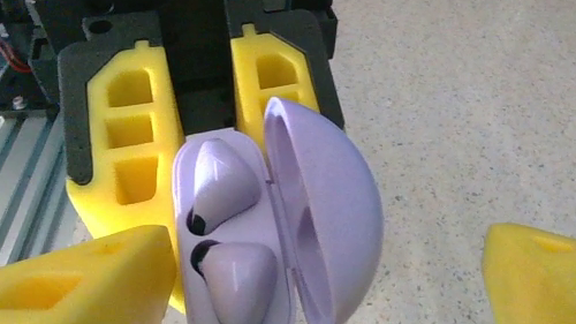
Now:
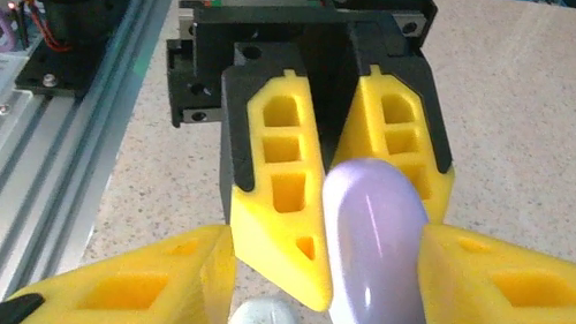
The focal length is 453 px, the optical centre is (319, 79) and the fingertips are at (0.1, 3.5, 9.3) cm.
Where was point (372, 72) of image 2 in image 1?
[245, 32]
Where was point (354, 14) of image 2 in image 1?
out of view
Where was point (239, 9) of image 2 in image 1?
out of view
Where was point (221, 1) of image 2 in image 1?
out of view
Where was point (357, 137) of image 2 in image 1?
[237, 108]
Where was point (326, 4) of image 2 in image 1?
out of view
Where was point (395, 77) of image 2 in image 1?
[274, 36]
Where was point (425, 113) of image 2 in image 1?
[310, 71]
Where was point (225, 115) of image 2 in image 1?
[61, 100]
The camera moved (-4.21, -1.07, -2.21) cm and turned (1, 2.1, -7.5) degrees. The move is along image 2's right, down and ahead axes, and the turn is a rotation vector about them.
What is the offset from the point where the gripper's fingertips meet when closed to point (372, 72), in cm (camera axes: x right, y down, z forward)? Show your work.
Match in image 1: (245, 32)
Lens distortion: small
Without the rotation = (245, 32) rotated by (-1, -2.1, 7.5) degrees = (234, 29)
Disparity in x = 234 − 372 = -138 px
Pixels from centre = 234 − 319 = -85 px
Depth = (focal length × move right − pixels from centre × move ahead) / disparity = (453 × (-4.21) − (-85) × (-2.21)) / (-138) = (-1907.13 − 187.85) / (-138) = -2094.98 / (-138) = 15.2 cm
Right of the camera = (x − centre x) × depth / focal length = (372 − 319) × 15.2 / 453 = 1.8 cm
Down from the camera = (y − centre y) × depth / focal length = (72 − 79) × 15.2 / 453 = -0.2 cm
From the fingertips = (right, down, depth) − fingertips = (1.8, -0.2, 15.2) − (0.1, 3.5, 9.3) = (1.7, -3.7, 5.9) cm
Between the fingers? no
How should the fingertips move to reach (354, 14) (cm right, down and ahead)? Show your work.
Match in image 1: out of view, so can't triangulate
Depth ≈ 15.9 cm
Right of the camera = (x − centre x) × depth / focal length = (354 − 319) × 15.9 / 453 = 1.2 cm
Down from the camera = (y − centre y) × depth / focal length = (14 − 79) × 15.9 / 453 = -2.3 cm
From the fingertips = (right, down, depth) − fingertips = (1.2, -2.3, 15.9) − (0.1, 3.5, 9.3) = (1.1, -5.8, 6.6) cm
Between the fingers? no
